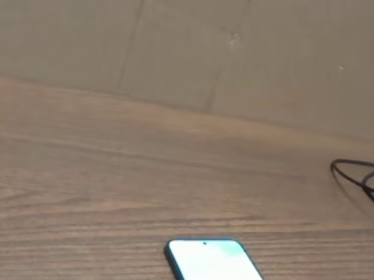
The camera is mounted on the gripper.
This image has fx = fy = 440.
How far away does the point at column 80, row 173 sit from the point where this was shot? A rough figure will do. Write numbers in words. forty-three centimetres
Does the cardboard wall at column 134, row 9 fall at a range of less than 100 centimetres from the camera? yes
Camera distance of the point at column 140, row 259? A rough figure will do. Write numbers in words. thirty-five centimetres
